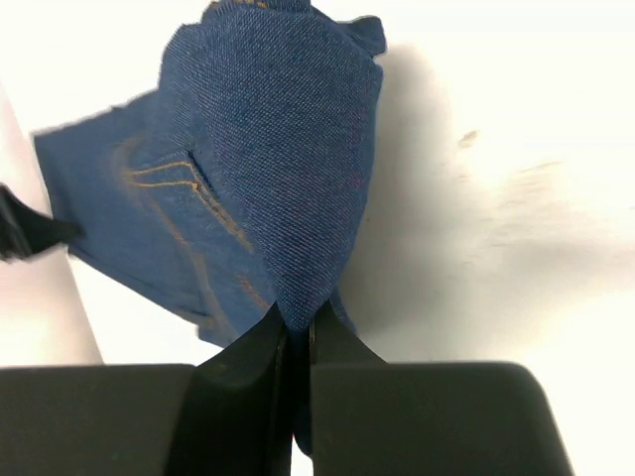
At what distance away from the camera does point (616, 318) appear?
0.480ft

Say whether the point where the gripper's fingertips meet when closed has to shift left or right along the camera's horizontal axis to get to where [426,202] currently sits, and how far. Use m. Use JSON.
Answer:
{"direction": "right", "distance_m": 0.056}

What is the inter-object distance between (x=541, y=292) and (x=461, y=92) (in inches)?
3.53

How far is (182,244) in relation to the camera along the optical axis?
1.093ft

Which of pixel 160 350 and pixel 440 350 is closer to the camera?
pixel 440 350

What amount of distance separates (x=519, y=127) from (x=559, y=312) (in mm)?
77

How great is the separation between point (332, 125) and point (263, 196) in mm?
31

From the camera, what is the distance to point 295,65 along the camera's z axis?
0.112 m

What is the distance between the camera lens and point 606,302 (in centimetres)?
14.7

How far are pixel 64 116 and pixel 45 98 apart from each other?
0.062 metres

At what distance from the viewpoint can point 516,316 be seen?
6.76 inches

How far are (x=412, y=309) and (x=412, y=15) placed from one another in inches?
5.53

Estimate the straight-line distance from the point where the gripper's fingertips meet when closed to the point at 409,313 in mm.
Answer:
83

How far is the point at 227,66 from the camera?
0.112 metres

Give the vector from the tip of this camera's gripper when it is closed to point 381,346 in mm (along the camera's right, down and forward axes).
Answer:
(42, 43, 81)

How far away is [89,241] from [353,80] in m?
0.517

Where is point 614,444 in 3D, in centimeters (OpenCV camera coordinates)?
(12.2, 8.4, 15.9)

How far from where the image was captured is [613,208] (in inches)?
5.41

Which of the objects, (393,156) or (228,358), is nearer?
(228,358)

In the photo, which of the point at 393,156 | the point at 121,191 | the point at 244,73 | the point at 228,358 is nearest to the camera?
the point at 228,358

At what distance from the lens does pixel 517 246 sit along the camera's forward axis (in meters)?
0.163

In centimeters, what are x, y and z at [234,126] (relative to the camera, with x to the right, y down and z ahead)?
(-2.4, -3.3, 11.1)

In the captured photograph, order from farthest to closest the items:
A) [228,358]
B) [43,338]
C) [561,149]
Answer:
1. [43,338]
2. [561,149]
3. [228,358]

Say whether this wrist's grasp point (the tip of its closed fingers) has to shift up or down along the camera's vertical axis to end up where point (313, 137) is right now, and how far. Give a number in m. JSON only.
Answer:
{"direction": "up", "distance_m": 0.049}

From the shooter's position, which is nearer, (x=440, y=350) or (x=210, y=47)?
(x=210, y=47)

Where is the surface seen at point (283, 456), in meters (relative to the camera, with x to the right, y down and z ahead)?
(-0.007, 0.040, 0.072)

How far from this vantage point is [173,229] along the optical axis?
1.078 ft
